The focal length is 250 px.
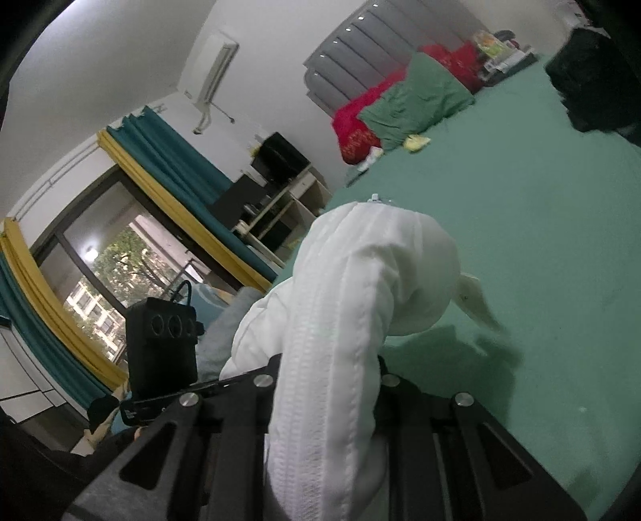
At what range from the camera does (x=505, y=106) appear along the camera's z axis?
492 millimetres

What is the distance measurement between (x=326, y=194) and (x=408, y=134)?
1234mm

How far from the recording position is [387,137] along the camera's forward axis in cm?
115.3

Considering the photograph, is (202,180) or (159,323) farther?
(202,180)

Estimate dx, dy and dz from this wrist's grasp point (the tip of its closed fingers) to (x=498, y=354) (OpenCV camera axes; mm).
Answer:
(183, 57, 68)

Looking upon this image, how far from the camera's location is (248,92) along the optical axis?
184.6 cm

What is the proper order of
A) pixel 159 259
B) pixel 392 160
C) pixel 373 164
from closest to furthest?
pixel 392 160, pixel 373 164, pixel 159 259

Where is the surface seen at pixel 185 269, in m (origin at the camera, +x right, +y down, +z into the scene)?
(-1.986, 0.050, 3.079)

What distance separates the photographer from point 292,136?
2.067 meters

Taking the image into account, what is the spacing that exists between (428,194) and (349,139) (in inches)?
43.14

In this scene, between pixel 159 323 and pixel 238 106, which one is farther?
pixel 238 106

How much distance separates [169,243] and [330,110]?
2901 mm

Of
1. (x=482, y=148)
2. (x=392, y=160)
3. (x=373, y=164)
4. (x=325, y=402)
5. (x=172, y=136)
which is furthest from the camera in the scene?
(x=172, y=136)

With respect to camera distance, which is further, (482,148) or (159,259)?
(159,259)

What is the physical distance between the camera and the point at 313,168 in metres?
2.217

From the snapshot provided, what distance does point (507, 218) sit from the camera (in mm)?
299

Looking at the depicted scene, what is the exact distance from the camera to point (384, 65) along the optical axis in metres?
1.283

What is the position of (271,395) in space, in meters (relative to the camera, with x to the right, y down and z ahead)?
(-0.019, 0.047, 0.078)

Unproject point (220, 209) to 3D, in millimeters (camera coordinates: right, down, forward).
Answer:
(-900, -491, 1939)

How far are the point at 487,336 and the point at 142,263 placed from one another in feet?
13.472

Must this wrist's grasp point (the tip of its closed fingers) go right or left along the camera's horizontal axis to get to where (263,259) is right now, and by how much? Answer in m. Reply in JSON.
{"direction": "left", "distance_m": 0.489}

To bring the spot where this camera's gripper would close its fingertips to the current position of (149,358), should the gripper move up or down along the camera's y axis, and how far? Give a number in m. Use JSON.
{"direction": "down", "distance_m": 0.036}

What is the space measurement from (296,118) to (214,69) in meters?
1.081

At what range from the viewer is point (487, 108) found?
588mm

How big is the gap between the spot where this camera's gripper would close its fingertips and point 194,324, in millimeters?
151

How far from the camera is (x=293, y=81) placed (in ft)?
5.373

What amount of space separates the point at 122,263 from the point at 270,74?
10.909 ft
